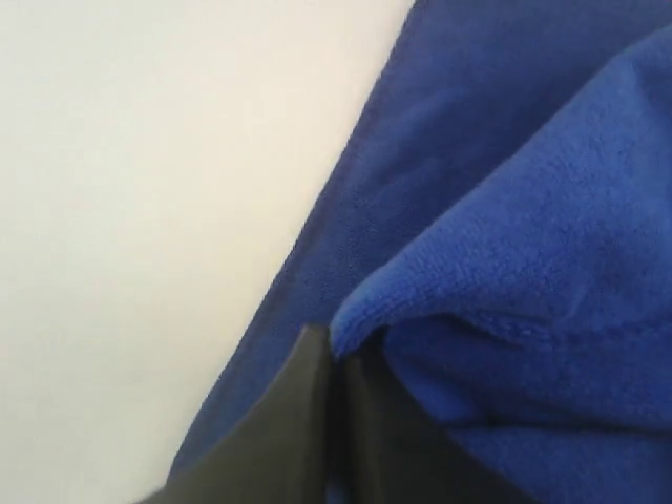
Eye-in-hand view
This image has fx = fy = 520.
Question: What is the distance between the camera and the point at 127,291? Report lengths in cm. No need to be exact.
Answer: 24 cm

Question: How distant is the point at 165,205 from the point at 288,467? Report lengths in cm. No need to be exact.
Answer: 19 cm

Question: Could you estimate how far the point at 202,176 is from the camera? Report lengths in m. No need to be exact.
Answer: 0.23 m

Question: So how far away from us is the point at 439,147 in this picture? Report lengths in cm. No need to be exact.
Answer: 20 cm

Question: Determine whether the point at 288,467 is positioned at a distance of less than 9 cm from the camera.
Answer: Yes

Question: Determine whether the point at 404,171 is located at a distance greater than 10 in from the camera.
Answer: No

